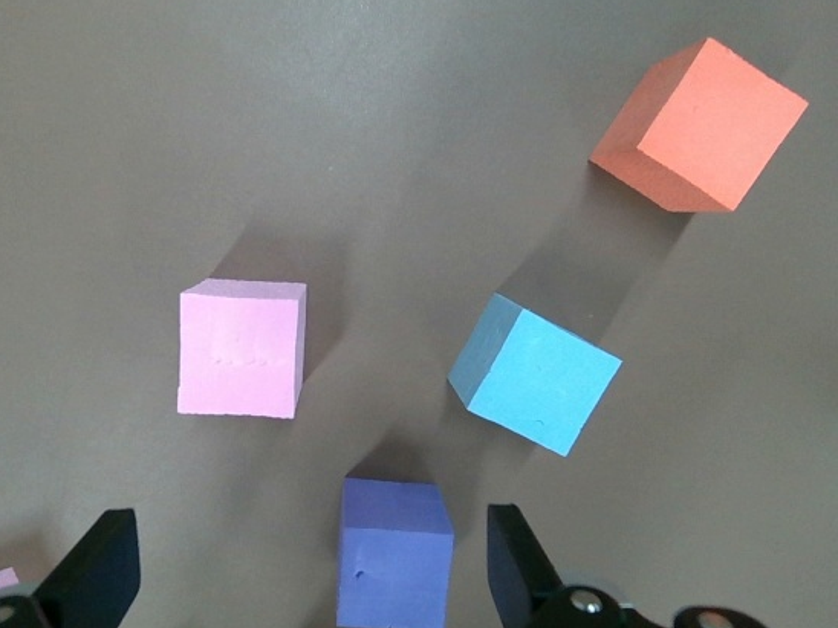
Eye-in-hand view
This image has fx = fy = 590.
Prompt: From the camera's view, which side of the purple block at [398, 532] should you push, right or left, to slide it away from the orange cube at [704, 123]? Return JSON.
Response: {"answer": "right"}

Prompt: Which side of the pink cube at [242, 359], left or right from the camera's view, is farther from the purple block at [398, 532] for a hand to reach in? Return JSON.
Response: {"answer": "left"}

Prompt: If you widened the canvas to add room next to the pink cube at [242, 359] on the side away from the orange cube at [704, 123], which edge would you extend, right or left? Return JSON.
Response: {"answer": "left"}

